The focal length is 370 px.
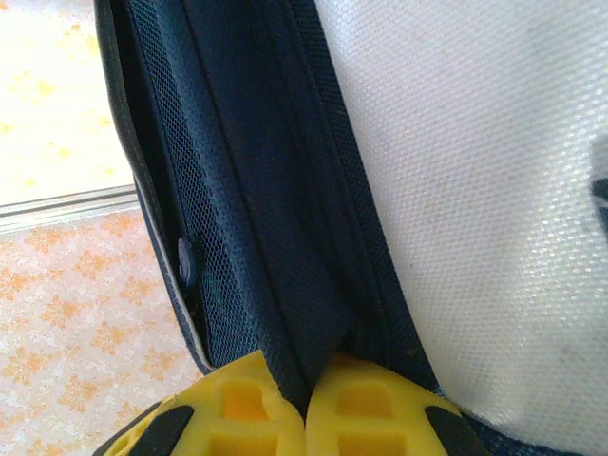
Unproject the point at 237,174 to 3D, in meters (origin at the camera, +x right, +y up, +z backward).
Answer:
(-0.013, 0.009, -0.068)

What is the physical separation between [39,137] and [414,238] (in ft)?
2.121

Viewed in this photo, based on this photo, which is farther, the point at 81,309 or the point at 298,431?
the point at 81,309

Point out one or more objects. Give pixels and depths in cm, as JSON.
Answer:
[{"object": "student bag", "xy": [275, 237], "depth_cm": 7.0}]

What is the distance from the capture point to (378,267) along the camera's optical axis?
0.080m

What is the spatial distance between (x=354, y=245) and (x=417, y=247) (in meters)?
0.014

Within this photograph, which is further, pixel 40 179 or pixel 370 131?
pixel 40 179

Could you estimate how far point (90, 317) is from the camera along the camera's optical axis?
65.2 centimetres

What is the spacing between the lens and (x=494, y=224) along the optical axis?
0.061 meters

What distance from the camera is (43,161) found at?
1.948 ft

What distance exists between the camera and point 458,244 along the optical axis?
0.216ft

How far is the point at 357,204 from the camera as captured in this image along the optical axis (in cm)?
8.1

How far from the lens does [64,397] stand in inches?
23.22

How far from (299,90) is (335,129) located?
12mm

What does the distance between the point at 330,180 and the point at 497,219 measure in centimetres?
3.5

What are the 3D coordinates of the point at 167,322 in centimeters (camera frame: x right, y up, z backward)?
(-26.4, -18.4, -69.6)

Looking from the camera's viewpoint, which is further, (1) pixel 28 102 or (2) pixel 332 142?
(1) pixel 28 102

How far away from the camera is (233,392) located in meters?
0.070
